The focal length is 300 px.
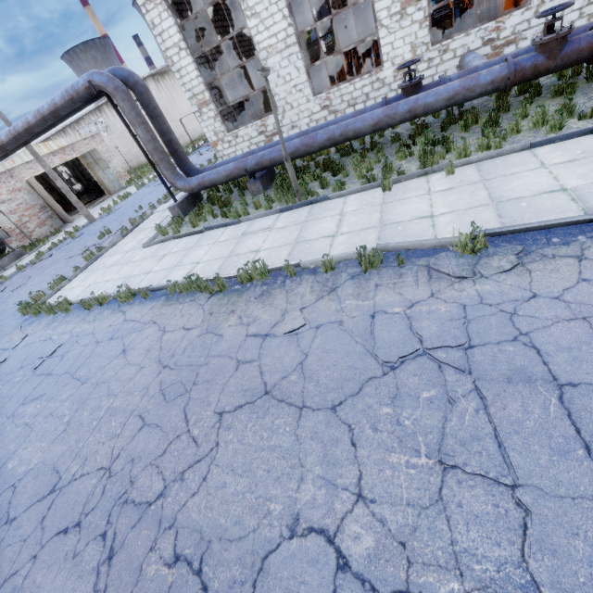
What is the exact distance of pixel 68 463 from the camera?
4.40 meters

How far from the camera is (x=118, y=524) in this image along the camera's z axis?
3.40 metres

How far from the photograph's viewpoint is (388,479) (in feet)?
9.03

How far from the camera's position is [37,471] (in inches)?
178

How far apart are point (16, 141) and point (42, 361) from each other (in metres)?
11.0

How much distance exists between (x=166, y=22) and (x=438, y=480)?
16.9 m

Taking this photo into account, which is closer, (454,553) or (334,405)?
(454,553)

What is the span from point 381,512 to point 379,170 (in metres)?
8.27

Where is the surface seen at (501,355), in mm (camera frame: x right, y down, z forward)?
(2235, 641, 3229)

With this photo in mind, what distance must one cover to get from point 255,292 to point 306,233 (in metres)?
2.16

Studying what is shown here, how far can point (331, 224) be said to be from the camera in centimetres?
707

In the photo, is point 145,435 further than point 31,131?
No

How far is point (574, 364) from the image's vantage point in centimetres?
290

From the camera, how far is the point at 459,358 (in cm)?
335

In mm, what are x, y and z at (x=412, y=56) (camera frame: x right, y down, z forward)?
(4201, -8652, 10711)

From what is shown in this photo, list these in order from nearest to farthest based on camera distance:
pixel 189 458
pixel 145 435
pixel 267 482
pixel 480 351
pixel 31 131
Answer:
pixel 267 482 → pixel 480 351 → pixel 189 458 → pixel 145 435 → pixel 31 131

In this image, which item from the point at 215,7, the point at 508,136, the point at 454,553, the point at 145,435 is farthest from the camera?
the point at 215,7

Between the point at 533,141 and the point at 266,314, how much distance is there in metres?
6.63

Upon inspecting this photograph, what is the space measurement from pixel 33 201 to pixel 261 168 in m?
23.8

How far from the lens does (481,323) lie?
3.61 m

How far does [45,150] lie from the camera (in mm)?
24375

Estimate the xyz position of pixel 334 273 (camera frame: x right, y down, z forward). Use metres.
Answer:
(0.71, -0.42, 5.51)
